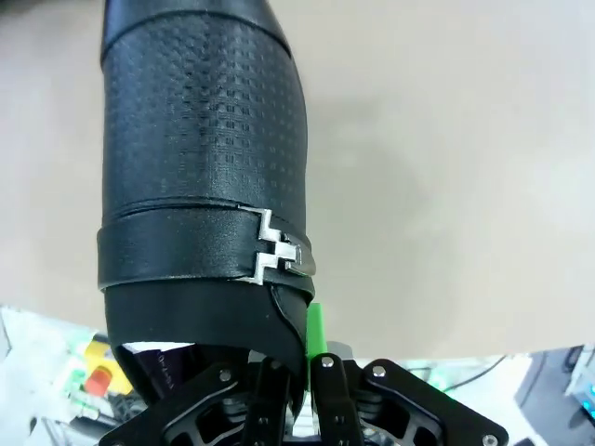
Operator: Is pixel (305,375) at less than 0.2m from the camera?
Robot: yes
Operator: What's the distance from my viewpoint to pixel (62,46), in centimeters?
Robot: Approximately 24.2cm.
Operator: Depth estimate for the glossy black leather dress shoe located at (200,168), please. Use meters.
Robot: It's about 0.101m away.
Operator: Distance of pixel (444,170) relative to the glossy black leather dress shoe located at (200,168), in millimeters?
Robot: ~259mm
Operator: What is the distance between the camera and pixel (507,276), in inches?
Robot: 13.0in.
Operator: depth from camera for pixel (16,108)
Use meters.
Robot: About 0.256m.
